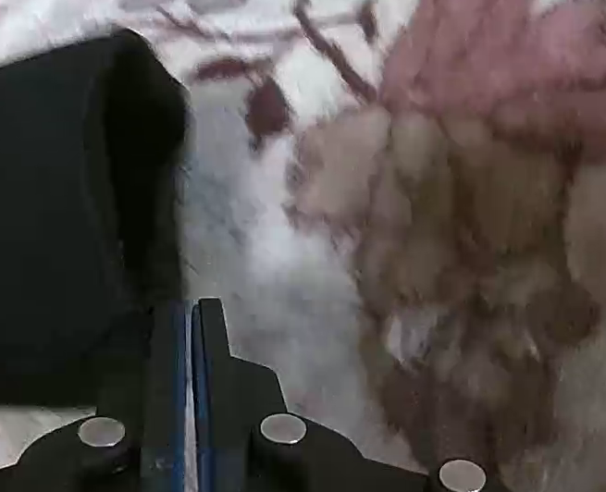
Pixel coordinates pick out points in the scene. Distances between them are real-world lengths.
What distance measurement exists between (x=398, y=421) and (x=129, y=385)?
7.7cm

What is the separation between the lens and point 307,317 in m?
0.16

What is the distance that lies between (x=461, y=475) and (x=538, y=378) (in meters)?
0.05

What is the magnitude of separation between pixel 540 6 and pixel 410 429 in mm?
120

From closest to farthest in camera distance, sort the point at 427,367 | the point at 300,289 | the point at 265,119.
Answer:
the point at 427,367 < the point at 300,289 < the point at 265,119

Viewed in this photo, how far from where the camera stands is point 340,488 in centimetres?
7.4

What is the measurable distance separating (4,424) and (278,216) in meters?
0.10

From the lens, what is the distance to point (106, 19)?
223 mm

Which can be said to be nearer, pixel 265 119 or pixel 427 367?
pixel 427 367

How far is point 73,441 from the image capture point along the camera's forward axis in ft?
0.25

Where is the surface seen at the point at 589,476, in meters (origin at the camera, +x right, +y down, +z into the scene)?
(0.060, 0.047, 0.098)

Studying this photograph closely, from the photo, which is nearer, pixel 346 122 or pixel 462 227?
pixel 462 227

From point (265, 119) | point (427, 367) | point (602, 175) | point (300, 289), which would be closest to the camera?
point (602, 175)

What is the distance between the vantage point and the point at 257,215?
0.574 ft

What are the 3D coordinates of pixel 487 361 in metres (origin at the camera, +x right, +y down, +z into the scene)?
(0.045, 0.028, 0.132)

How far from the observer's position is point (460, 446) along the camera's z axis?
0.421ft

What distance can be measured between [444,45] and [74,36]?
0.15 meters

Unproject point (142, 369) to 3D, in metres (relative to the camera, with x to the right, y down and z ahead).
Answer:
(-0.027, 0.022, 0.094)

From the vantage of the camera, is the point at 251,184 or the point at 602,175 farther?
the point at 251,184

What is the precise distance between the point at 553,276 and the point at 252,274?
85mm

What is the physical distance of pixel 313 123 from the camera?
195 millimetres

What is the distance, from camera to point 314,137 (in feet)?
0.63

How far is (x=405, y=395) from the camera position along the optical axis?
0.469 ft
